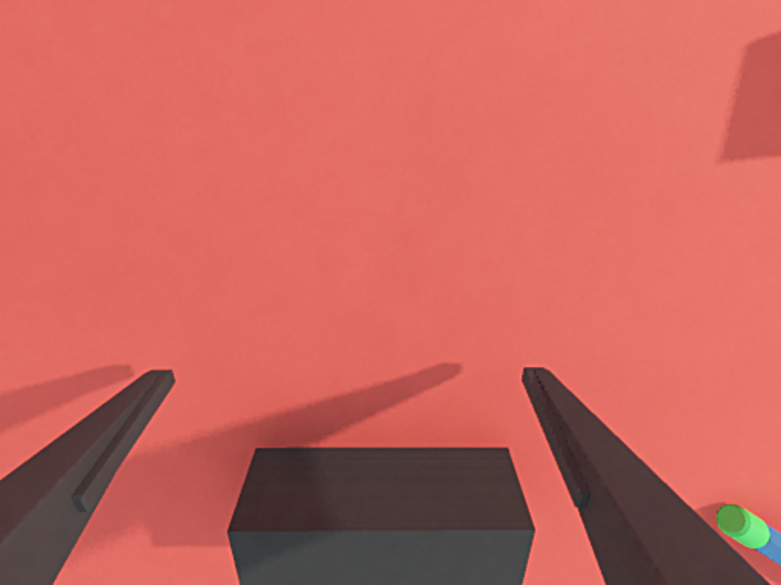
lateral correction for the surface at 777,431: right 0.130 m
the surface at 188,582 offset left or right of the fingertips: left 0.066 m
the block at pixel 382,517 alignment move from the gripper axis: right 0.008 m, down 0.037 m
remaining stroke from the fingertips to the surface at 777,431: 0.012 m
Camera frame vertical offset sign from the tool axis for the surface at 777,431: down
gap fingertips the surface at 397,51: 0.073 m
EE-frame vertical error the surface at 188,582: down 0.106 m
